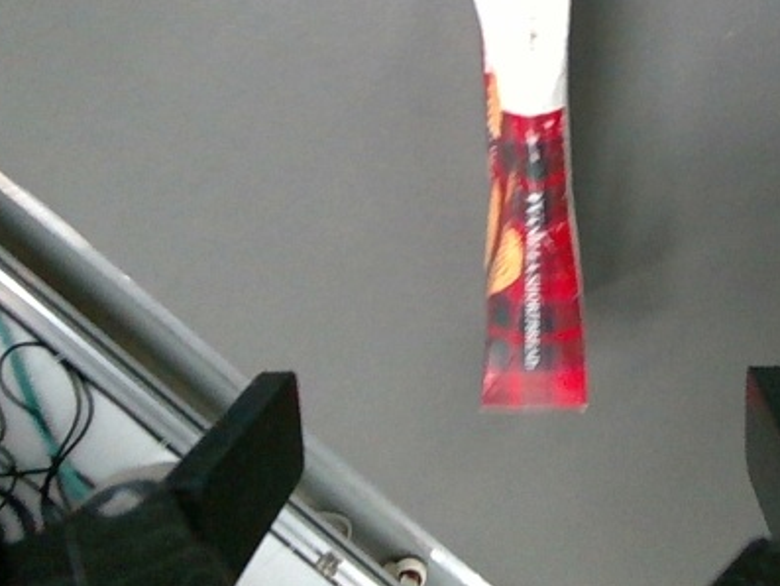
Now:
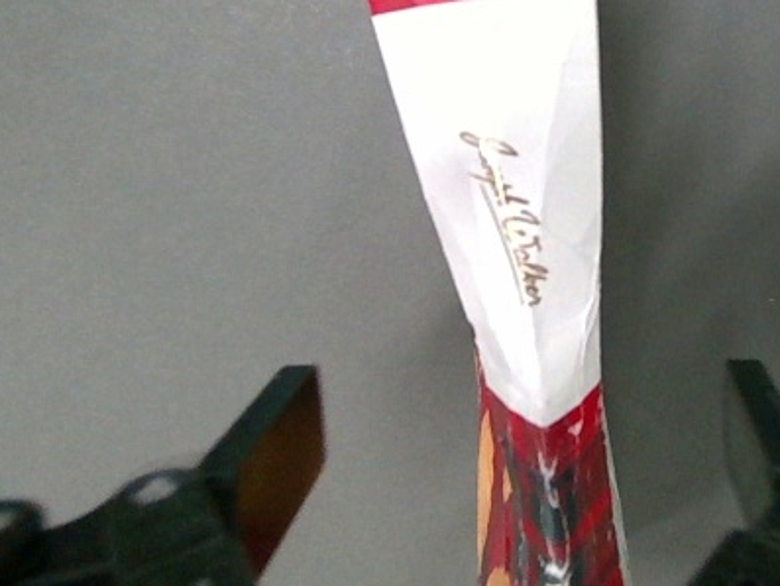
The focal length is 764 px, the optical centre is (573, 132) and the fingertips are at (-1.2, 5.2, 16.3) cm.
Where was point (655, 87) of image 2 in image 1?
out of view
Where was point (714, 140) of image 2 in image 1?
[657, 18]
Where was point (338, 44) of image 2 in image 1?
out of view
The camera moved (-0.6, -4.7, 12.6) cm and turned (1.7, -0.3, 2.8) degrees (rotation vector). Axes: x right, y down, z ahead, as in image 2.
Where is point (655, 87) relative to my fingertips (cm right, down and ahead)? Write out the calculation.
Same point in image 1: out of view, so can't triangulate
Depth by eye: about 23.7 cm
Right of the camera = (x - centre x) * depth / focal length = (655 - 573) * 23.7 / 764 = 2.5 cm
Down from the camera = (y - centre y) * depth / focal length = (87 - 132) * 23.7 / 764 = -1.4 cm
From the fingertips = (right, down, depth) - fingertips = (2.5, -1.4, 23.7) - (-1.2, 5.2, 16.3) = (3.7, -6.6, 7.4) cm
If I closed now, would that point be between the fingertips? no
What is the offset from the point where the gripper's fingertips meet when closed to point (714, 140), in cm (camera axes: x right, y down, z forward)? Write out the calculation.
Same point in image 1: (657, 18)
Lens distortion: small
Corrected for the turn = (657, 18) rotated by (-1.7, 0.3, -2.8) degrees = (656, 37)
Parallax in y = 37 - 140 = -103 px
Pixels from centre = 37 - 132 = -95 px
Depth = (focal length * move down - pixels from centre * move ahead) / parallax = (764 * (-4.7) - (-95) * 12.6) / (-103) = (-3590.8 - (-1197)) / (-103) = -2393.8 / (-103) = 23.2 cm
Right of the camera = (x - centre x) * depth / focal length = (714 - 573) * 23.2 / 764 = 4.3 cm
Down from the camera = (y - centre y) * depth / focal length = (140 - 132) * 23.2 / 764 = 0.2 cm
From the fingertips = (right, down, depth) - fingertips = (4.3, 0.2, 23.2) - (-1.2, 5.2, 16.3) = (5.5, -5.0, 6.9) cm
If I closed now, would that point be between the fingertips? no
